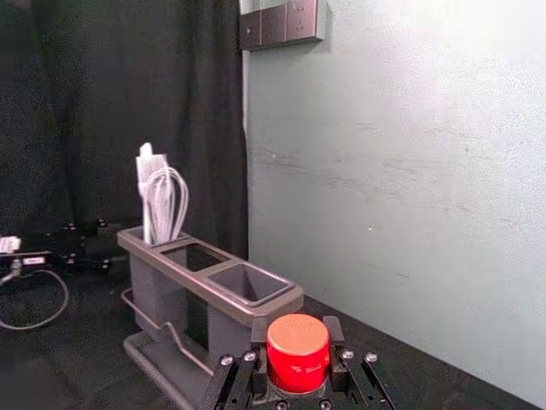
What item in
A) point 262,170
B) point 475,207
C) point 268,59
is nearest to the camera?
point 475,207

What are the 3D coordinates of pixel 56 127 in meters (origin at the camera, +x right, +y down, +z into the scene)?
(-0.506, -0.183, 0.782)

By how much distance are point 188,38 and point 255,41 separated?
18.1 centimetres

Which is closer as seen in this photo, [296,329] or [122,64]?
[296,329]

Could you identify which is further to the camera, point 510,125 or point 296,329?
point 510,125

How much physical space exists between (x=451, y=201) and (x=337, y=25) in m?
0.461

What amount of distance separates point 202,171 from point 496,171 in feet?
2.407

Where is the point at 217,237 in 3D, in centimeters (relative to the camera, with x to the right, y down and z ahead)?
(-17.4, 10.3, 108.2)

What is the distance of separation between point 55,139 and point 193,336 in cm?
61.7

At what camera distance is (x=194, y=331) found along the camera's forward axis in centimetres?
46.9

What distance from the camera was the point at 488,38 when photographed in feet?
1.880

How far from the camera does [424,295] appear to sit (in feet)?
2.389

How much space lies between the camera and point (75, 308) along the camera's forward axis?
509mm

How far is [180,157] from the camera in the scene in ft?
3.196

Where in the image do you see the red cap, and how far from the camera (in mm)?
(298, 352), 124 mm

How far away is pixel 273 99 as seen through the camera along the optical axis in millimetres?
926

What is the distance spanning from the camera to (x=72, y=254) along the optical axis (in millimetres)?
447

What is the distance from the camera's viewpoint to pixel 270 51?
0.904 m
